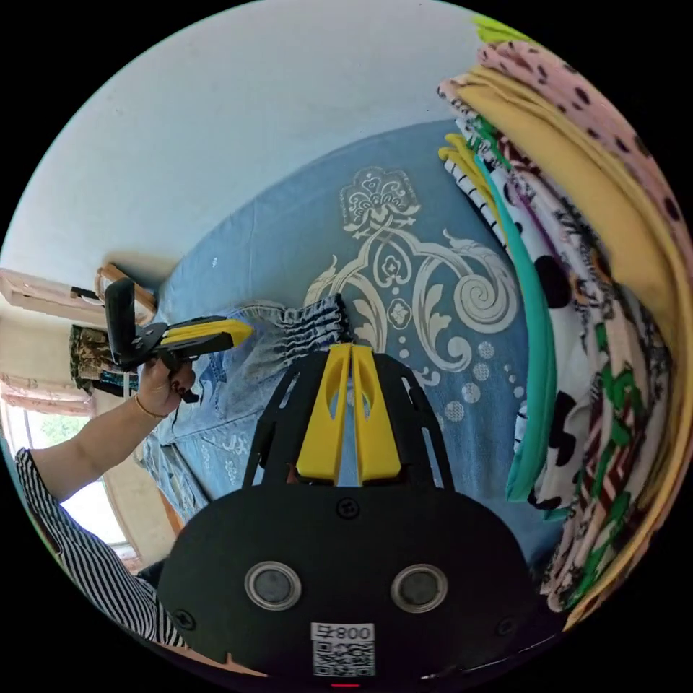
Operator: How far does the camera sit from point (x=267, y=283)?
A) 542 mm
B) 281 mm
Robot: B
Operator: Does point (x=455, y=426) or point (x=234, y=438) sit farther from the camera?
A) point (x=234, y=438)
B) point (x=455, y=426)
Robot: A
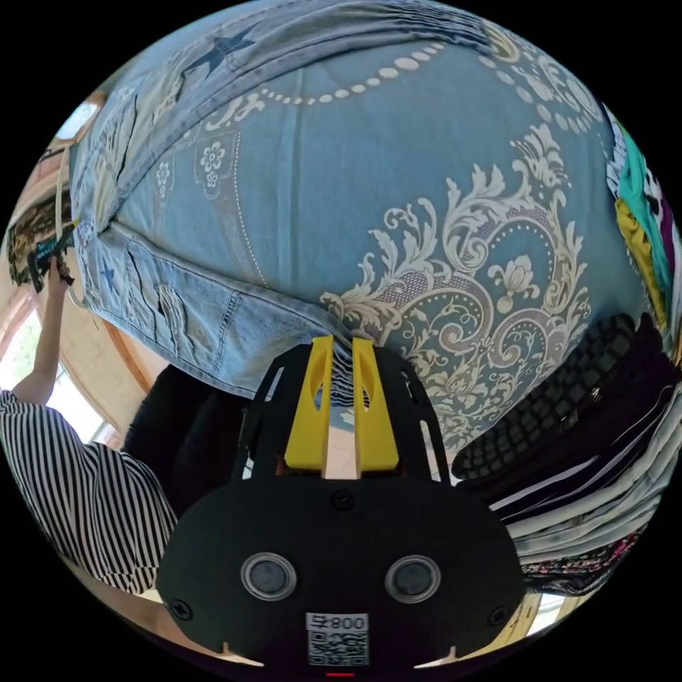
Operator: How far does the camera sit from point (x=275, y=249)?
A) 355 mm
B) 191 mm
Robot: B
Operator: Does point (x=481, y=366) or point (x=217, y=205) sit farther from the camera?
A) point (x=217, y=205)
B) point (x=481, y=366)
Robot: B
